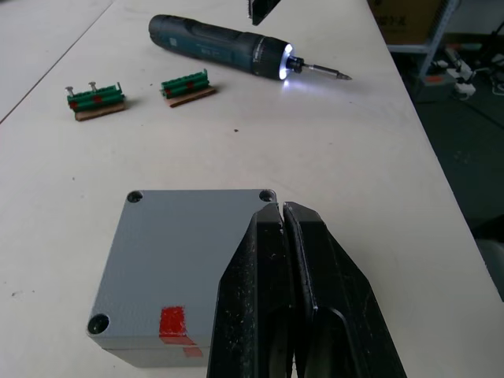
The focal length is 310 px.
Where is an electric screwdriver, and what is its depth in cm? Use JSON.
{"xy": [261, 55], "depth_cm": 30.2}
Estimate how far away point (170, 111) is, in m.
0.291
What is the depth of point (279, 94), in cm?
30.8
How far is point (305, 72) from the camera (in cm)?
33.4
